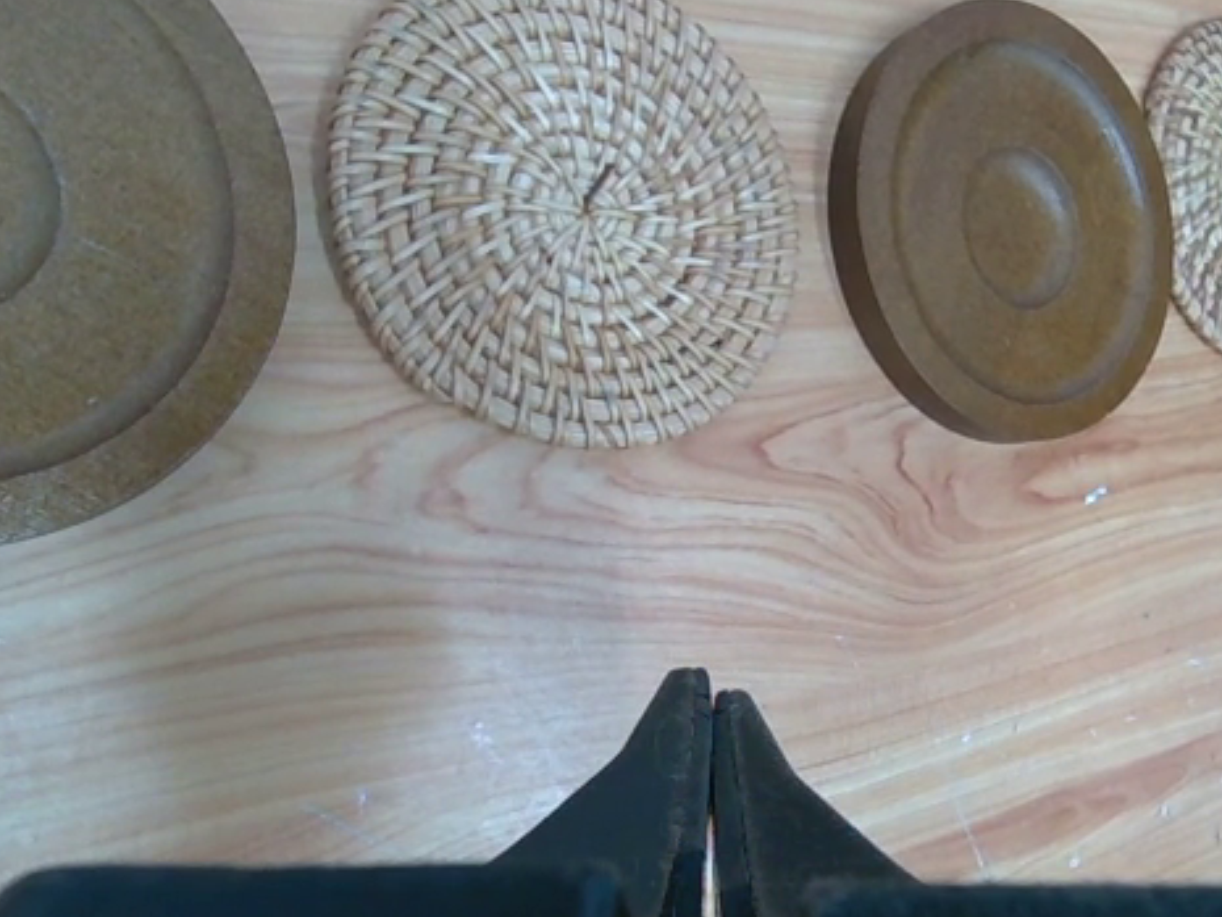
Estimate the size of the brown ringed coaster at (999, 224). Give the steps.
Actual span: about 10.8 cm
Opposite edges: (999, 1), (999, 440)
Span in the image = 440 - 1 = 439 px
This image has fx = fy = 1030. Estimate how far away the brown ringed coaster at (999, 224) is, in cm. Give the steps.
Depth = focal length * actual span / span in the image = 1030 * 10.8 / 439 = 25.3 cm
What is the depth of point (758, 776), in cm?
10.4
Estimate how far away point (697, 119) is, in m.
0.217
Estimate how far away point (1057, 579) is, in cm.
28.1
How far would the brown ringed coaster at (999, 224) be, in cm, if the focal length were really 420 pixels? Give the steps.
Depth = focal length * actual span / span in the image = 420 * 10.8 / 439 = 10.3 cm
